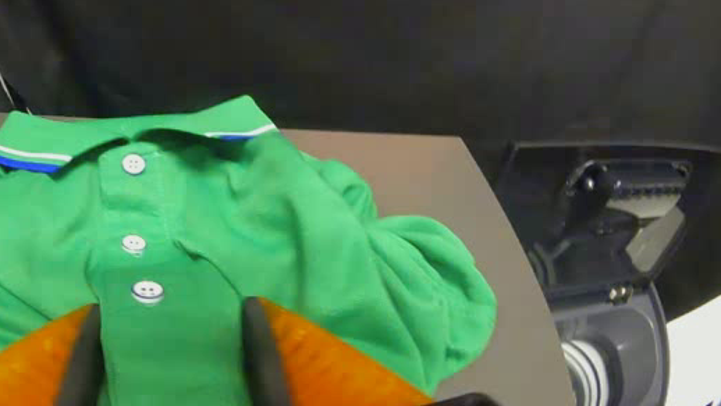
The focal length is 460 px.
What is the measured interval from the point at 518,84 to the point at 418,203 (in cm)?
73.8

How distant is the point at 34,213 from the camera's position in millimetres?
156

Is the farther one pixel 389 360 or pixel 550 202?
pixel 550 202

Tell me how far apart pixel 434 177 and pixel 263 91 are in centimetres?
64.3

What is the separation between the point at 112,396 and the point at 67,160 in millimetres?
134

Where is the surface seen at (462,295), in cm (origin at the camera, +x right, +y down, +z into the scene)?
(4.8, 4.6, 19.6)

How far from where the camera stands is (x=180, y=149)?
0.677ft

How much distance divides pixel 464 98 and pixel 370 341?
0.823 meters

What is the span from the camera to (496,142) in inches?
39.16

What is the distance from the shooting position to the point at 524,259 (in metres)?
0.255

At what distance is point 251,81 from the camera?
32.81 inches

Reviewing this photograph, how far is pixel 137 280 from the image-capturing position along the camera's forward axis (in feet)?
0.482

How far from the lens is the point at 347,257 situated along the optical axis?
17.9 cm

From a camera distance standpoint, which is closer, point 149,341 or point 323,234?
point 149,341

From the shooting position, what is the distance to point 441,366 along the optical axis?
166mm

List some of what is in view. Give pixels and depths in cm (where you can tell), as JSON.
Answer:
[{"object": "green shirt", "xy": [164, 270], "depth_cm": 15.5}, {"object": "washer", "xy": [610, 353]}]

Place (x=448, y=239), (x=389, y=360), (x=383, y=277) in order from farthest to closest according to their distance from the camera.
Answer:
(x=448, y=239)
(x=383, y=277)
(x=389, y=360)

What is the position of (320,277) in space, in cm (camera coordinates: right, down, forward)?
(-1.4, 3.2, 17.1)
